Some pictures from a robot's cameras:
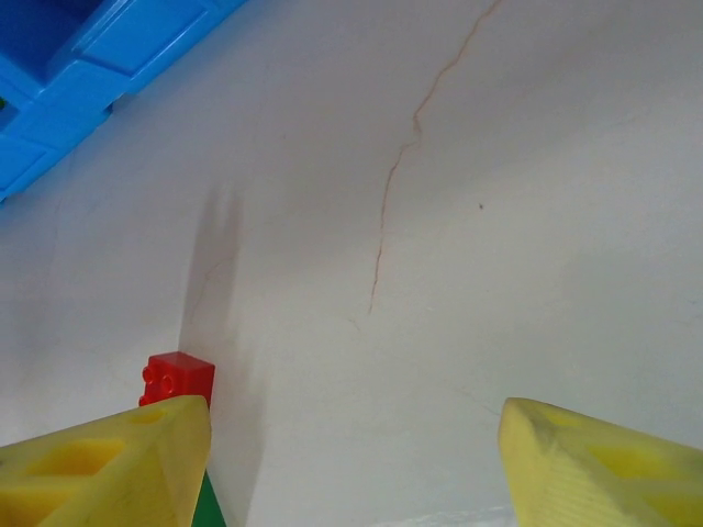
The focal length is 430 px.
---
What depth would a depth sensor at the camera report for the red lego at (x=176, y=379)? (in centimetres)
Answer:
22.1
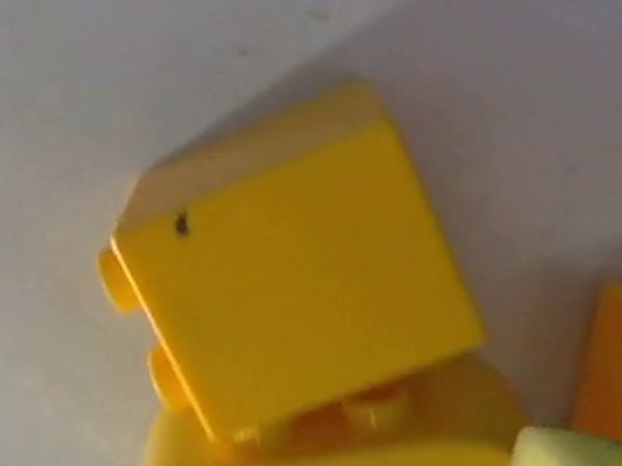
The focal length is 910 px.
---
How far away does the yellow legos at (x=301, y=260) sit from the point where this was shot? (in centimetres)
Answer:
11.5
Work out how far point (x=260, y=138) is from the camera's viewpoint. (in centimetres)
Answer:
13.0
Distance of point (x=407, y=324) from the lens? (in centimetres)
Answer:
11.9
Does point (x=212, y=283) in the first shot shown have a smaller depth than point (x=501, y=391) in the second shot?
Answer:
no
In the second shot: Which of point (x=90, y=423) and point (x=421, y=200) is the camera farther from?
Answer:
point (x=90, y=423)
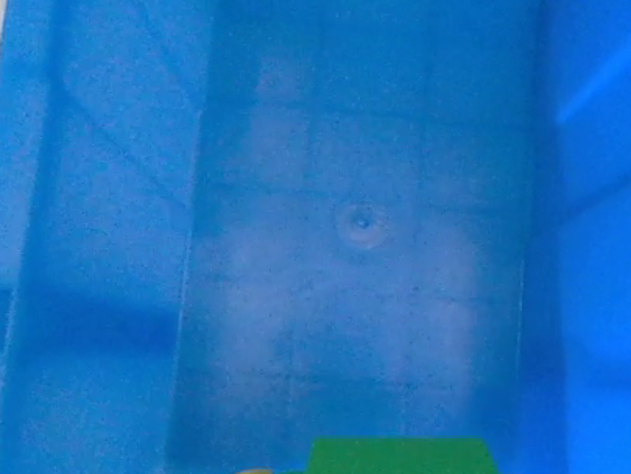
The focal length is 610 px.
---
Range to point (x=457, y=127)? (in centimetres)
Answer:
23.2
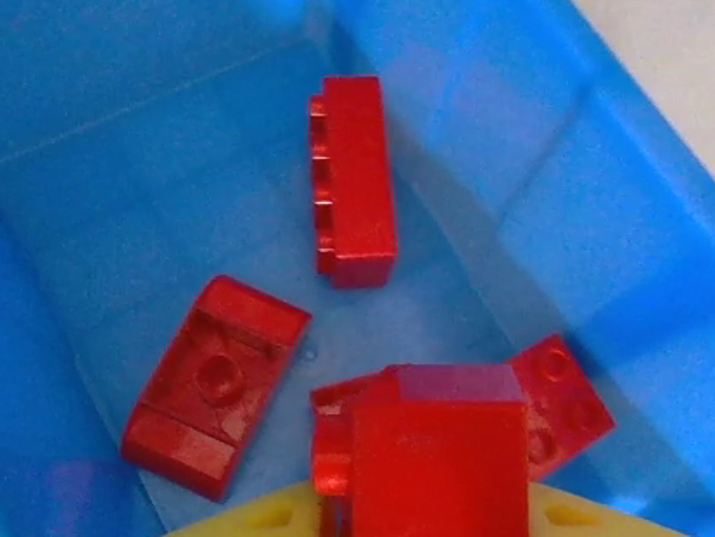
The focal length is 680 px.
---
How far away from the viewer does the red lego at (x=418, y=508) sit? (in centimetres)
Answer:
7.2
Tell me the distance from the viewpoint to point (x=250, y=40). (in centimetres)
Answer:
24.6
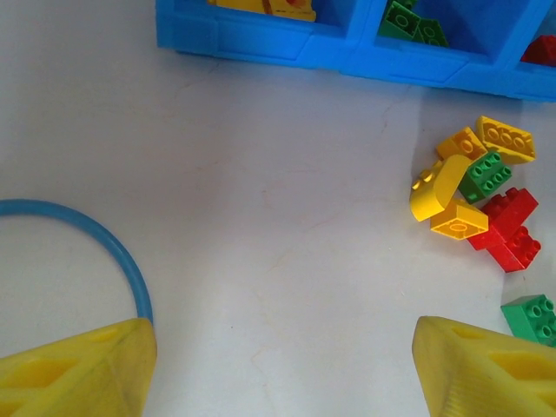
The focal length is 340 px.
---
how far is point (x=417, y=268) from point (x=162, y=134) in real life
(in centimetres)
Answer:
22.9
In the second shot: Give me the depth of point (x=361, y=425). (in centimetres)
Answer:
12.8
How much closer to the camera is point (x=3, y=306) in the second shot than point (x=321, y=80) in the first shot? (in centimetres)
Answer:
6.1
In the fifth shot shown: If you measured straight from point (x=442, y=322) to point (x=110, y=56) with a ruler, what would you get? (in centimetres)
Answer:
29.0
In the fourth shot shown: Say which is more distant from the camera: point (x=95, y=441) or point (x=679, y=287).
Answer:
point (x=95, y=441)
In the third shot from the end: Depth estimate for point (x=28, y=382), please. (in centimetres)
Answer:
12.4
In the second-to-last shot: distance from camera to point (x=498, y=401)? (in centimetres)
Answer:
7.4
